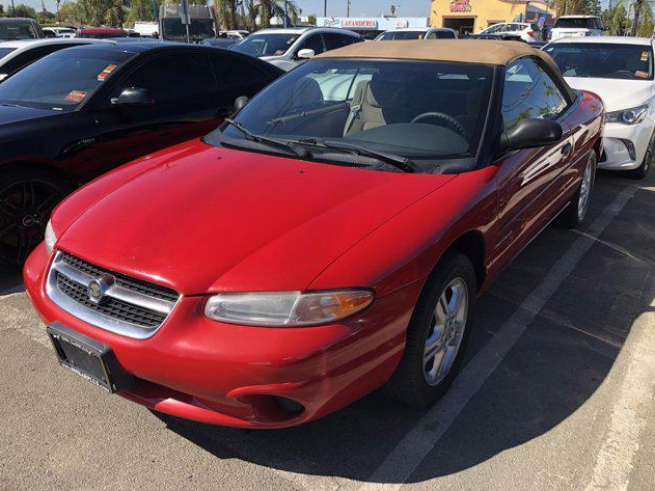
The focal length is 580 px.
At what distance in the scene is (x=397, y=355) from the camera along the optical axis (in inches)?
90.3

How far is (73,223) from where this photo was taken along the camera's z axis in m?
2.57

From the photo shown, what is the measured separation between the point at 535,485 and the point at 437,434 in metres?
0.45

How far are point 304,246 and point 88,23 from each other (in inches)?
2003

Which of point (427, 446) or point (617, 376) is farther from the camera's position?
point (617, 376)

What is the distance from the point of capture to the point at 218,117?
5.31m

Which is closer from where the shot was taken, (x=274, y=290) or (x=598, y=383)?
(x=274, y=290)

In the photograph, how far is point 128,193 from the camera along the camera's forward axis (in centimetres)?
273

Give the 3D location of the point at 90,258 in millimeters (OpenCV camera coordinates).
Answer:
(-933, 53, 2296)

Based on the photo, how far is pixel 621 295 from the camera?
391 cm

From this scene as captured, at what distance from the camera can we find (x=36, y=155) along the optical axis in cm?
404

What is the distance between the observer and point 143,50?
4968 millimetres

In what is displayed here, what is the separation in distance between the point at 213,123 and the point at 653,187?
488 centimetres

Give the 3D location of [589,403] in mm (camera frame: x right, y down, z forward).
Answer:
(1246, 752, 2775)

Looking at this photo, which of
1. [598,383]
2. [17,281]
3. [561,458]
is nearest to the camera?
[561,458]

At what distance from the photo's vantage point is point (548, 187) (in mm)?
3746

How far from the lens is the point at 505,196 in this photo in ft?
9.82

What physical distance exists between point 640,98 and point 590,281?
132 inches

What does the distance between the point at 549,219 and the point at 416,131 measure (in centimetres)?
155

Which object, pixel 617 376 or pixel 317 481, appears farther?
pixel 617 376

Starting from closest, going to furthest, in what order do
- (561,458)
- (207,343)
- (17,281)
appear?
1. (207,343)
2. (561,458)
3. (17,281)

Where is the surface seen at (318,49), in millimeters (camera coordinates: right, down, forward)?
(-182, -3815, 11338)

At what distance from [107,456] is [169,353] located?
729 mm
